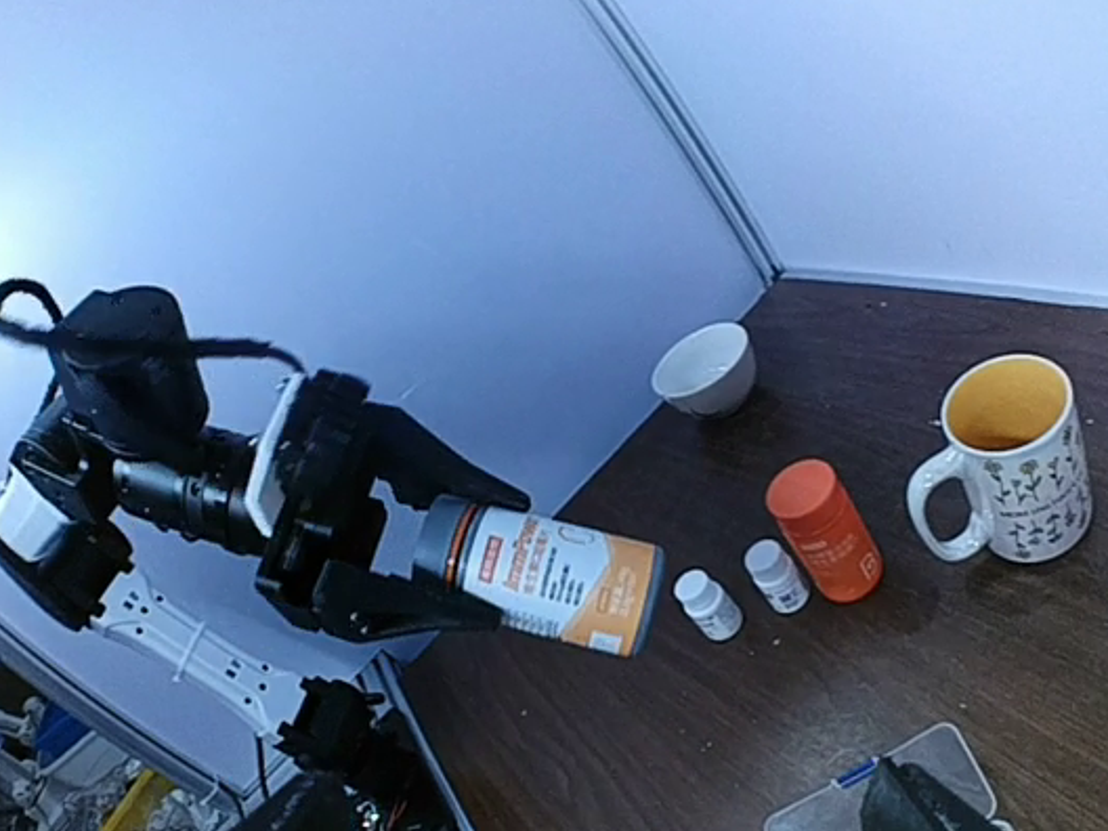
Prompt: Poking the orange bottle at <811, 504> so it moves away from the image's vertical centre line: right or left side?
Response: Left.

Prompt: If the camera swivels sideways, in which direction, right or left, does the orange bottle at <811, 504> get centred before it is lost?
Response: Right.

